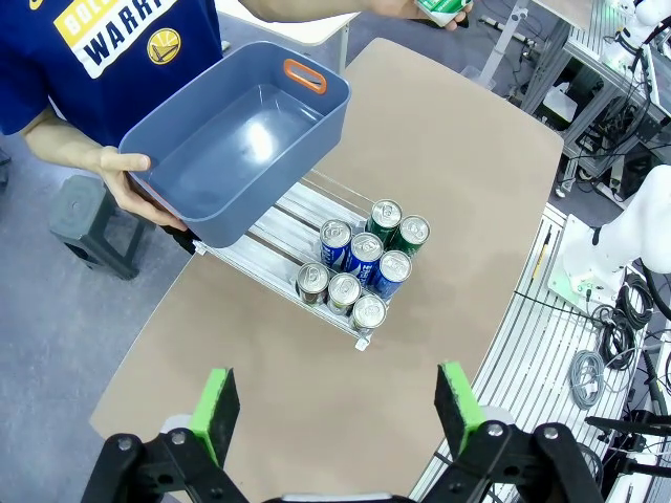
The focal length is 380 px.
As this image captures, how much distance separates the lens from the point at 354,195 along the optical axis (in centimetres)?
73.8

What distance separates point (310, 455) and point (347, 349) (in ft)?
0.662

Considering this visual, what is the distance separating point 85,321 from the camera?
1.516 meters

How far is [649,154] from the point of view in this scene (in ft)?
4.883

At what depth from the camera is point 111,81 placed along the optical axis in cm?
45.1

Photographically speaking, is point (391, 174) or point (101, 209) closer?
point (391, 174)

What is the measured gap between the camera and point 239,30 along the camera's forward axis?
1969 millimetres

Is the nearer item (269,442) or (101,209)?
(269,442)

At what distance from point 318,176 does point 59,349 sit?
5.387 feet

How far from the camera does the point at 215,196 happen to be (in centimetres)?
47.2

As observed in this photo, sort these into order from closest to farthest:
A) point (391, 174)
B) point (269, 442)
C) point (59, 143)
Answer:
point (59, 143)
point (269, 442)
point (391, 174)

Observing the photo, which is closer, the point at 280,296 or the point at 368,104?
the point at 280,296

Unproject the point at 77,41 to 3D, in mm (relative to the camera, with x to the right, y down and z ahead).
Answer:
(-368, -313, 360)

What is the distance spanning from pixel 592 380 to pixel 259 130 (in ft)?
2.621

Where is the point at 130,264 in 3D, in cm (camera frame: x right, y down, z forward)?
(-97.5, -1.4, 155.1)

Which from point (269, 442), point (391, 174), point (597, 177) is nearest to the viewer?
point (269, 442)

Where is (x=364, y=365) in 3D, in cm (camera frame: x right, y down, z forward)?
(3.8, 17.3, 65.2)

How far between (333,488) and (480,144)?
78.8 centimetres

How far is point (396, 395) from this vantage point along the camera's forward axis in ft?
2.116

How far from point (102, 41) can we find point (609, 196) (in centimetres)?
239.0

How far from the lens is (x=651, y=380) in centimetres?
63.1

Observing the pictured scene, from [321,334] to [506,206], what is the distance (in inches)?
19.05

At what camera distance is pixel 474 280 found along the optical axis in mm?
716
